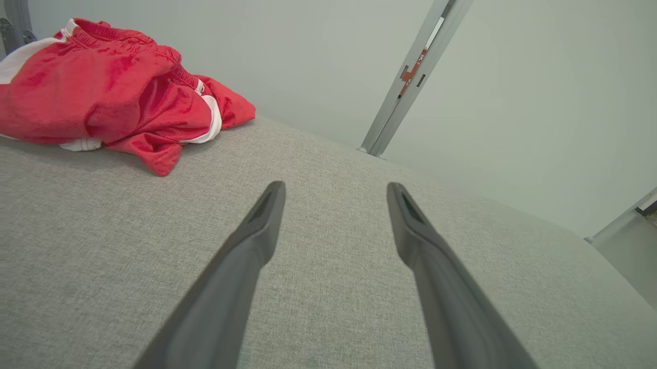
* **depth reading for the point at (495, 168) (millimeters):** 799
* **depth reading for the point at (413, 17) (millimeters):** 584
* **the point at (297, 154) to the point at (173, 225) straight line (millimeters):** 191
